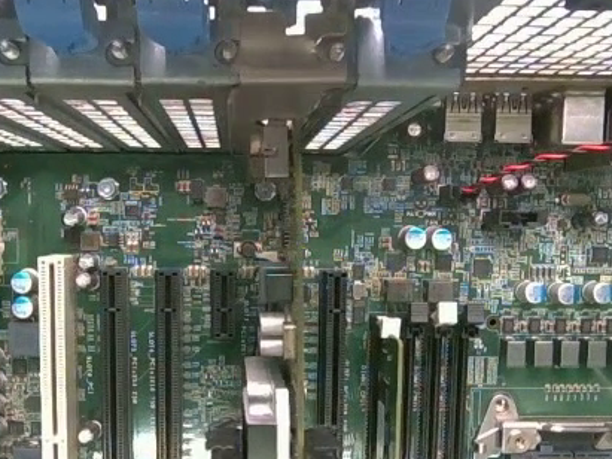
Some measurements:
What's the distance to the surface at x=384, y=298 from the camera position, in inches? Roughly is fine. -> 9 inches
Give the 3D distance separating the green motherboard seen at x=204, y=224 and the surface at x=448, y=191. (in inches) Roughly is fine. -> 4 inches
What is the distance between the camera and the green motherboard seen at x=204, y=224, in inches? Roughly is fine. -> 9 inches
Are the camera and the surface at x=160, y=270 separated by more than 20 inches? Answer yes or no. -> no
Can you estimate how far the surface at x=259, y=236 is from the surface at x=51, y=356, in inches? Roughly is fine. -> 3 inches
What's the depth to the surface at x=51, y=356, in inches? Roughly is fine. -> 8 inches
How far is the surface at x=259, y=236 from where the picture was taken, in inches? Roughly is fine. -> 9 inches
